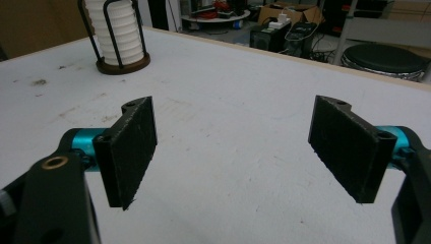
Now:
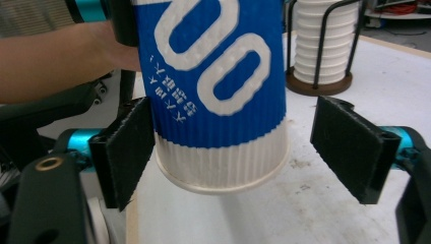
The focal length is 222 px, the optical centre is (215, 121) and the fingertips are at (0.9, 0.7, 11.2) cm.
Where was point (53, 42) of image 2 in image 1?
out of view
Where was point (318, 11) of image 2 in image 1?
[98, 6]
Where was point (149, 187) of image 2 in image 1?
out of view
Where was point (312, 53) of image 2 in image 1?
[108, 40]
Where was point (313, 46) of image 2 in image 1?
[106, 34]
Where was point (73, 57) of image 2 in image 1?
out of view
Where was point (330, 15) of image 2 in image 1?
[109, 9]
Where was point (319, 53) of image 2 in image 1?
[113, 39]
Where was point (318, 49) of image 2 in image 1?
[110, 36]
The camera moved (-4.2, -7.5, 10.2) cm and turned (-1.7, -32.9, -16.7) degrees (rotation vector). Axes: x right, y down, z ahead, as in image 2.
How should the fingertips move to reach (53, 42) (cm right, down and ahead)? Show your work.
Match in image 1: out of view, so can't triangulate
Estimated depth ≈ 25.5 cm
Right of the camera ≈ -18.9 cm
Down from the camera ≈ -9.3 cm
Offset = (right, down, depth) − fingertips = (-18.9, -9.3, 25.5) − (0.9, 0.7, 11.2) = (-19.8, -10.0, 14.3) cm
Would closing now pinch that exact spot? no
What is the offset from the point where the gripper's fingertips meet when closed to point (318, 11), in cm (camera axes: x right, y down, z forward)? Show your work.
Match in image 1: (98, 6)
Lens distortion: small
With the camera's turn undone = (98, 6) rotated by (1.7, 32.9, 16.7) degrees = (268, -2)
Shift in x = 268 − 318 = -50 px
Pixels from centre = 268 − 215 = 53 px
Depth = (focal length × move right − pixels from centre × move ahead) / shift = (222 × (-4.2) − 53 × 10.2) / (-50) = (-932.4 − 540.6) / (-50) = -1473 / (-50) = 29.5 cm
Right of the camera ≈ 13.8 cm
Down from the camera ≈ -14.8 cm
Offset = (right, down, depth) − fingertips = (13.8, -14.8, 29.5) − (0.9, 0.7, 11.2) = (12.9, -15.5, 18.3) cm
Would closing now pinch that exact spot? no
